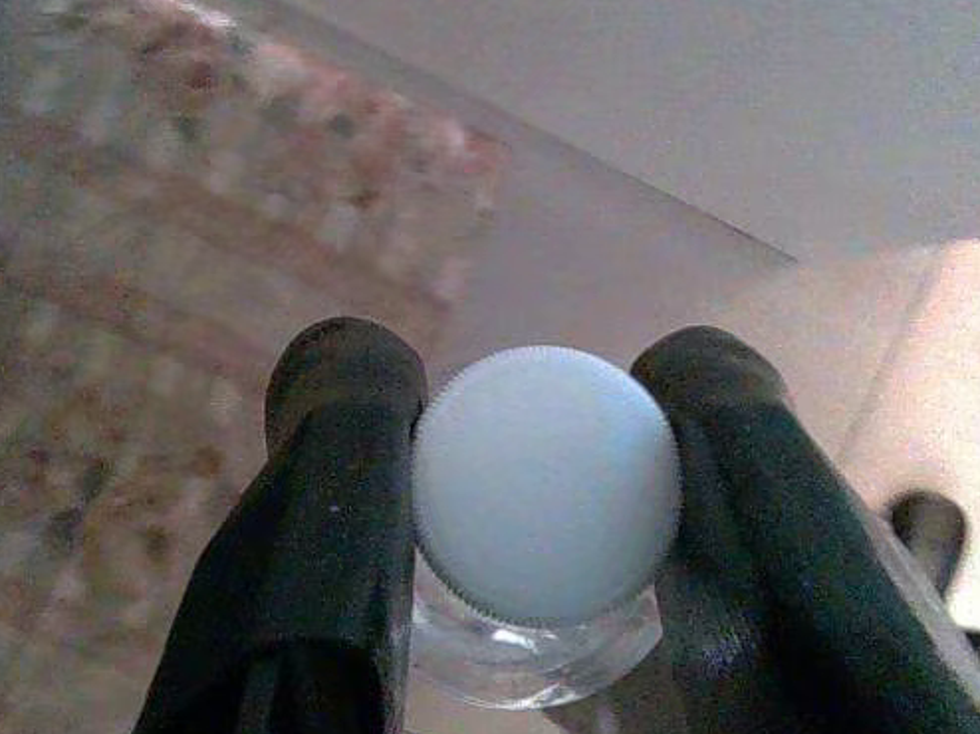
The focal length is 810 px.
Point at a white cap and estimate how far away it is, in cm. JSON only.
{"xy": [546, 475], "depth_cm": 7.9}
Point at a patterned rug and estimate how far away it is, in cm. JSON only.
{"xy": [157, 191], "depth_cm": 62.8}
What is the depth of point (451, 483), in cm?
8.0
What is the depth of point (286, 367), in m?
0.095
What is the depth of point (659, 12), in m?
0.362
